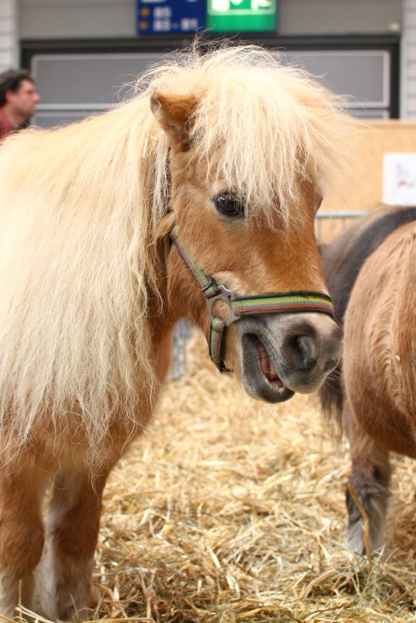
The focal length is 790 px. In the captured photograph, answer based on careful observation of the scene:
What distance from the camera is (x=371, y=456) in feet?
9.05

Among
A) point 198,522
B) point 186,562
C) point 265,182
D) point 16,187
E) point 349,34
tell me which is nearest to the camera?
point 265,182

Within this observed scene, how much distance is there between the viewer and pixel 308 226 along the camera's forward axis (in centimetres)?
181

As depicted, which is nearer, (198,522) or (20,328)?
(20,328)

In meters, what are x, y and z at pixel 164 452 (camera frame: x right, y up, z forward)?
(-0.23, -0.74, 4.14)

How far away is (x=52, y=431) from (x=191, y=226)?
2.06ft

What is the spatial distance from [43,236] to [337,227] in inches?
189

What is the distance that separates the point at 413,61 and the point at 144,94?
7508 mm

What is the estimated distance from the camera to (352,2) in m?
8.87

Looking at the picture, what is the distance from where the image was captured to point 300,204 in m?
1.79

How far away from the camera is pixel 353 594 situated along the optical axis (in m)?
2.54

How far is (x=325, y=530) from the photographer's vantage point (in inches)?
122

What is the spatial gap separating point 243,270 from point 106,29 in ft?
26.7

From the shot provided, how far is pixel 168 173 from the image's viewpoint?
1.90 meters

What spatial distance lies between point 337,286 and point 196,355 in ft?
10.2

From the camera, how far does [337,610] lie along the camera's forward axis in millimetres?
2300

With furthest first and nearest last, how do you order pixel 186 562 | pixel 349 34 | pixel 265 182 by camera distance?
pixel 349 34 → pixel 186 562 → pixel 265 182

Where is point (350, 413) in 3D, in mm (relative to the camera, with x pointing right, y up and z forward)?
(514, -368, 2819)

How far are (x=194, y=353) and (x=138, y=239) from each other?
4.30 m

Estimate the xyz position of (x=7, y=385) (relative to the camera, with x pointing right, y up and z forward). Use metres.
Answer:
(-0.50, -0.18, 1.94)

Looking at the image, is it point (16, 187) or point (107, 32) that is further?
point (107, 32)

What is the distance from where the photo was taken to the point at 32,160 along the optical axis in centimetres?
207

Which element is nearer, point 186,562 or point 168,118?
point 168,118
